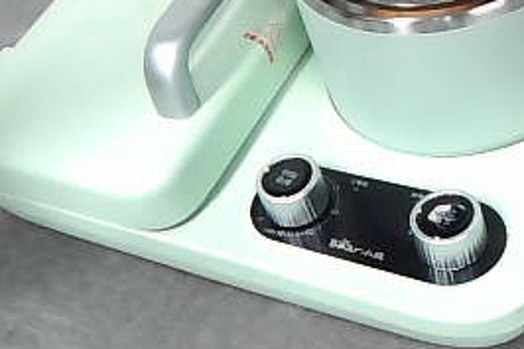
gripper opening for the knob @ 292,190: 31 millimeters
